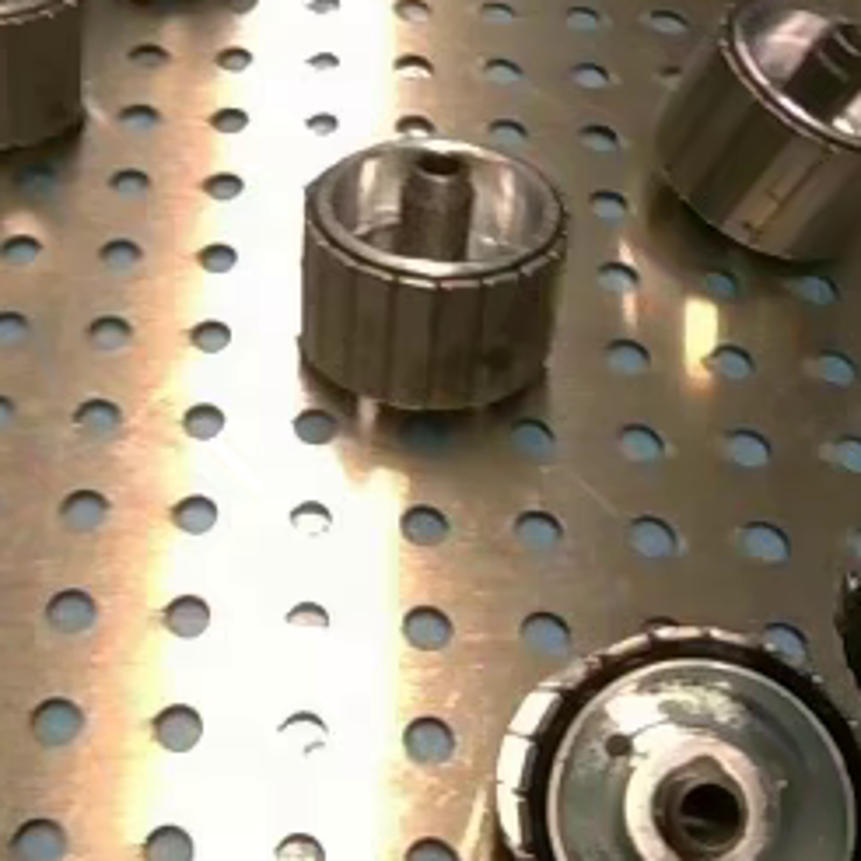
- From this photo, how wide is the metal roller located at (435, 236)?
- Around 0.033m across.
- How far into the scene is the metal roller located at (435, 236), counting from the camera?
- 0.183m from the camera.
